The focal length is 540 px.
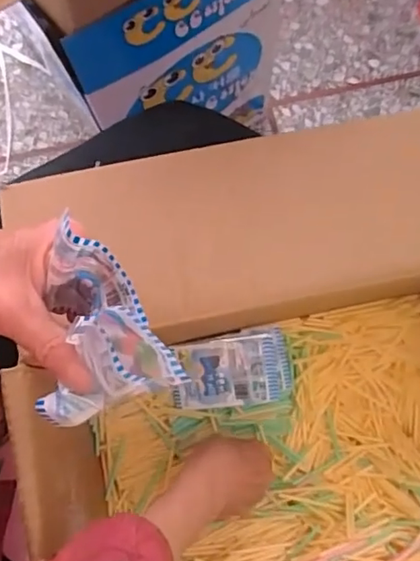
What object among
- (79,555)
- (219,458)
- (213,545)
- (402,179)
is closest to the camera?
(79,555)

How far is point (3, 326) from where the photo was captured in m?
0.271

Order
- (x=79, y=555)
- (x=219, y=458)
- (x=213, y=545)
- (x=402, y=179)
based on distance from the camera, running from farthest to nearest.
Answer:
(x=213, y=545) > (x=219, y=458) > (x=402, y=179) > (x=79, y=555)

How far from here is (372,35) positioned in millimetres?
1105

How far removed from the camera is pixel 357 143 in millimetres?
402

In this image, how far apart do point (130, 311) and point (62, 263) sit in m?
0.042

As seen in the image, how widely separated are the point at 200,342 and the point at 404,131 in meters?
0.288

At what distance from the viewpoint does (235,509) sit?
18.88 inches

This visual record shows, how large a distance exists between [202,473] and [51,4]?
0.450 meters

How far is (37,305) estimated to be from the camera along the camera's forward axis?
0.273 m

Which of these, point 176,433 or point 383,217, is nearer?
point 383,217

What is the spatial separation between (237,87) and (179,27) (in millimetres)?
245

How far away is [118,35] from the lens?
605 millimetres

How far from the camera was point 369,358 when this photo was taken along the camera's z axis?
581mm

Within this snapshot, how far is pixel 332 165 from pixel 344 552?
355 mm

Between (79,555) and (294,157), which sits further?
(294,157)

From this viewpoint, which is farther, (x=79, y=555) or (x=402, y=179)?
(x=402, y=179)

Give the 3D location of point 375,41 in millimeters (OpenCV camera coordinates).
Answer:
(345, -496, 1102)

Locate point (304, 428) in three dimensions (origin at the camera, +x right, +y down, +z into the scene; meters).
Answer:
(0.103, 0.160, 0.584)

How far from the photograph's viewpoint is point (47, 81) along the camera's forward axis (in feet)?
3.591

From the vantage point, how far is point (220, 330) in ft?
1.863

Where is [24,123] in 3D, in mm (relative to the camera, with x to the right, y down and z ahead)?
(-371, -314, 1097)

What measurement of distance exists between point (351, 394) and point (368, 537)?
0.143 m
